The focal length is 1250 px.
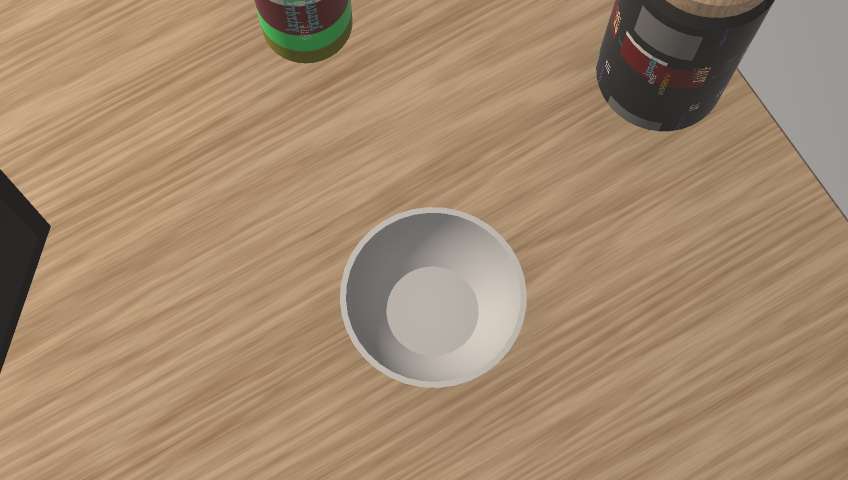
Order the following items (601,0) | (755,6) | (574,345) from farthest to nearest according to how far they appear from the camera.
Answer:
(601,0) → (574,345) → (755,6)

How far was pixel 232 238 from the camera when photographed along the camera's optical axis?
659mm

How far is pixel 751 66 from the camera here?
143.1 cm

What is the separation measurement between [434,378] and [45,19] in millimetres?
299

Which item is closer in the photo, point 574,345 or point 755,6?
point 755,6

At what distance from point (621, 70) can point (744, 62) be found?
0.85m

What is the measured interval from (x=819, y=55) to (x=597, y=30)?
0.82 m

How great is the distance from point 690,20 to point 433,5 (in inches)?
7.25

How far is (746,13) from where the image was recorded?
1.838 feet

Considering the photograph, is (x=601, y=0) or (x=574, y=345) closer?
(x=574, y=345)

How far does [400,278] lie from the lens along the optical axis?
0.65 meters

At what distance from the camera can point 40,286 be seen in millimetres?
651

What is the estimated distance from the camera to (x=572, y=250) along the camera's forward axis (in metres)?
0.66

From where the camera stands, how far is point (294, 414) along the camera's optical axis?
631 mm

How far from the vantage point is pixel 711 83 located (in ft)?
2.04

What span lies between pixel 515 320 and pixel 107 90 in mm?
258

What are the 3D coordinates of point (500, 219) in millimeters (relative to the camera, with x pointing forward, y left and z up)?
(663, -40, 11)

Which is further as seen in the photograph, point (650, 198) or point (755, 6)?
point (650, 198)

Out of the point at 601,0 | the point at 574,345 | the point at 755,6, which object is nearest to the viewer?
the point at 755,6

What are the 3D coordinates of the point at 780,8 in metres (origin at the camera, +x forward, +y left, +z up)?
(1.454, -0.413, 0.268)

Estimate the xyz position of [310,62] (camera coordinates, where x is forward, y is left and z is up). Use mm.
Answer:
(690, 62, 98)

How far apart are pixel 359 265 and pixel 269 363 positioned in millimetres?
69

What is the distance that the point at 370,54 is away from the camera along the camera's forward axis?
692 millimetres
